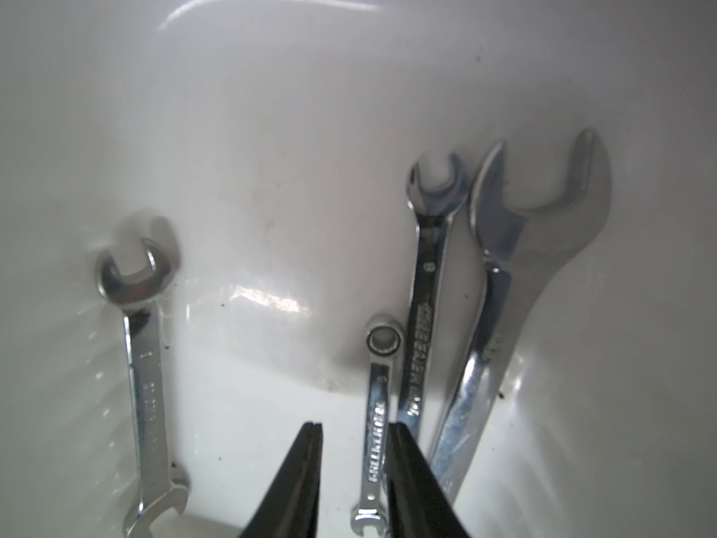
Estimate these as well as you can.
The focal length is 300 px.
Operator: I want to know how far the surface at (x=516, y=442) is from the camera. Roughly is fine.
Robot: 0.11 m from the camera.
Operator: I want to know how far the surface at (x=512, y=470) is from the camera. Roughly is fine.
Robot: 0.12 m from the camera.
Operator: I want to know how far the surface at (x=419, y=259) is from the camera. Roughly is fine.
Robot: 0.09 m from the camera.
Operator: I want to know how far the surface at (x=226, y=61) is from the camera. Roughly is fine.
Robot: 0.07 m from the camera.
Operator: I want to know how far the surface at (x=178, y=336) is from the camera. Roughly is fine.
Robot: 0.11 m from the camera.
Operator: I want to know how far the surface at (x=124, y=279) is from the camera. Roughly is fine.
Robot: 0.09 m from the camera.
